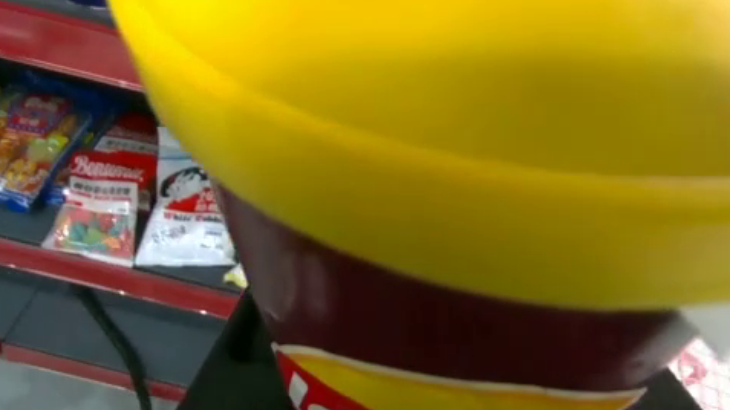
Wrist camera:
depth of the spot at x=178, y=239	73 cm.
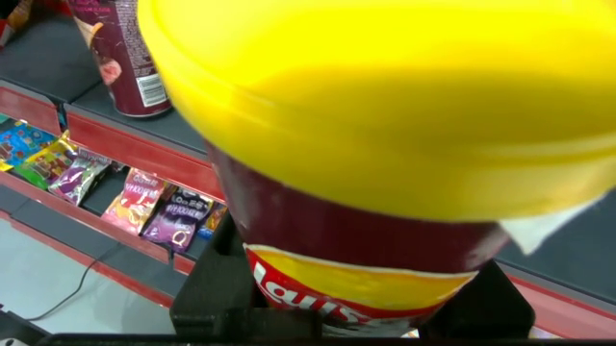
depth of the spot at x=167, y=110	37 cm.
